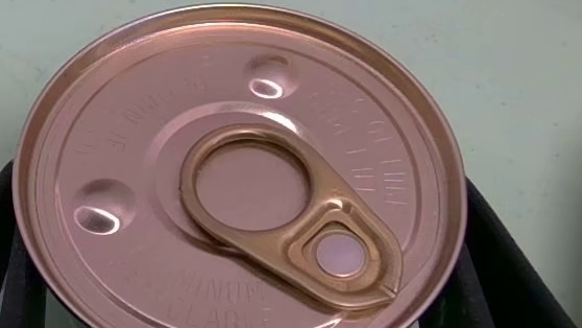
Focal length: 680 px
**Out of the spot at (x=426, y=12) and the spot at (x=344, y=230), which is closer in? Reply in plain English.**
Comparing the spot at (x=426, y=12) with the spot at (x=344, y=230), the nearer to the camera is the spot at (x=344, y=230).

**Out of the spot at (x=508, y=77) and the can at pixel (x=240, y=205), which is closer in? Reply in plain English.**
Comparing the spot at (x=508, y=77) with the can at pixel (x=240, y=205), the nearer to the camera is the can at pixel (x=240, y=205).

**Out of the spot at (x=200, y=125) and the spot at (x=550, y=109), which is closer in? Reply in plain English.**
Comparing the spot at (x=200, y=125) with the spot at (x=550, y=109), the nearer to the camera is the spot at (x=200, y=125).

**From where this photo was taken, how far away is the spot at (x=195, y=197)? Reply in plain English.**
The depth at the spot at (x=195, y=197) is 9.8cm.

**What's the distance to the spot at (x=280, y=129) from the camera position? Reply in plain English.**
In camera coordinates, the spot at (x=280, y=129) has a depth of 10.7cm.

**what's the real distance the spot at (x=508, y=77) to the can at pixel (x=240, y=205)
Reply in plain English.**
Taking depth into account, the spot at (x=508, y=77) and the can at pixel (x=240, y=205) are 9.1cm apart.

